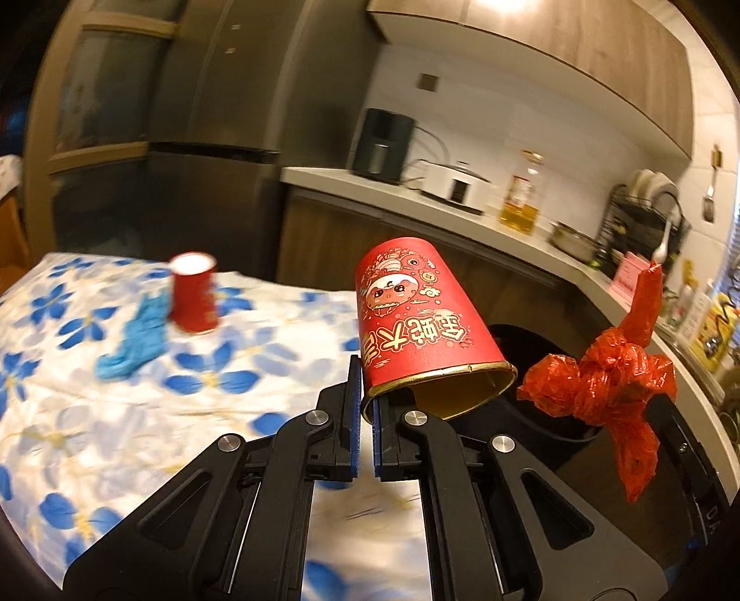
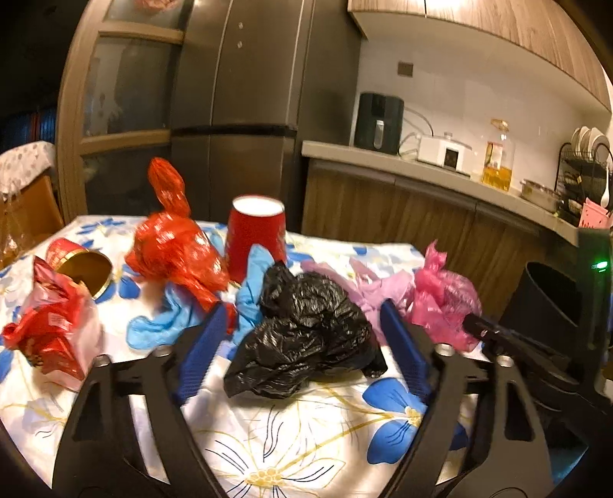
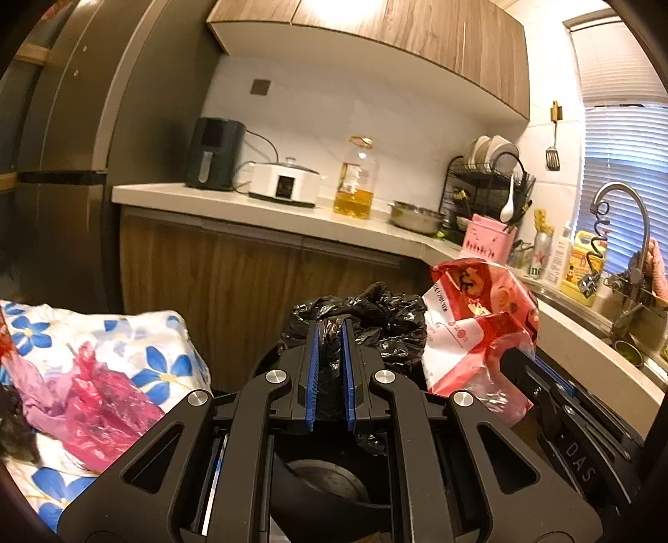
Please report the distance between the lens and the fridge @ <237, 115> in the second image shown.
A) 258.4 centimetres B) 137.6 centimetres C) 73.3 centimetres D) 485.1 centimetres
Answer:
C) 73.3 centimetres
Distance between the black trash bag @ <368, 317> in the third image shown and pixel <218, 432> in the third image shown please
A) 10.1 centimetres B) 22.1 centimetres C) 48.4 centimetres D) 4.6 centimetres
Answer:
A) 10.1 centimetres
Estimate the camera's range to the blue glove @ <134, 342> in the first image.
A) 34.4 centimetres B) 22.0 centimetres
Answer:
B) 22.0 centimetres
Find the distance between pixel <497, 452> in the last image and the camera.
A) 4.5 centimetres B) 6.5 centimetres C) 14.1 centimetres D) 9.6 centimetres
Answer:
A) 4.5 centimetres
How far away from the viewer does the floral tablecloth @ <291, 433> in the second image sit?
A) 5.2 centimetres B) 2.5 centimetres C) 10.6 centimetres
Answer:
C) 10.6 centimetres
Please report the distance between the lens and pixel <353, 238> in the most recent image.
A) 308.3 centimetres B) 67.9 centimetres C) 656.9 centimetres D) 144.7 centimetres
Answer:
B) 67.9 centimetres
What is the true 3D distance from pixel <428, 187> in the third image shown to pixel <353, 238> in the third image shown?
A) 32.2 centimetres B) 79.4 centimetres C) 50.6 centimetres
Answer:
B) 79.4 centimetres
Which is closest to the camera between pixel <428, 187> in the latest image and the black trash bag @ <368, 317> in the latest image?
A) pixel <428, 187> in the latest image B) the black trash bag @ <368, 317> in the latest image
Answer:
B) the black trash bag @ <368, 317> in the latest image
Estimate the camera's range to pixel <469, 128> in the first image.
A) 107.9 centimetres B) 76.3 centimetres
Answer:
A) 107.9 centimetres
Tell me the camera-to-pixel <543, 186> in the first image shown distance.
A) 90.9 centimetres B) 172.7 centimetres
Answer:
A) 90.9 centimetres
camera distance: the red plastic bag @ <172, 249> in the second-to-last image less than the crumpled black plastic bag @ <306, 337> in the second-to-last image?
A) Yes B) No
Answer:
B) No
